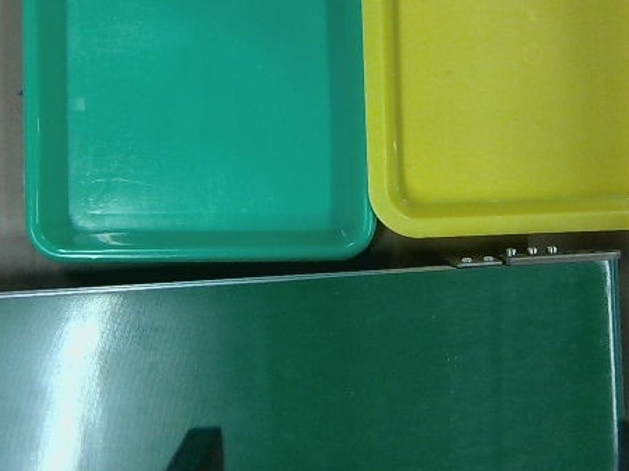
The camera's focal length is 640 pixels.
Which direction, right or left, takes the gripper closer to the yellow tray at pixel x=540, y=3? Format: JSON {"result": "right"}
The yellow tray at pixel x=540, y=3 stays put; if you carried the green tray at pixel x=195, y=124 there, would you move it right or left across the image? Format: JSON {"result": "right"}
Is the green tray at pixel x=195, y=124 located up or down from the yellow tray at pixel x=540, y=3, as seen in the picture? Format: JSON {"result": "down"}
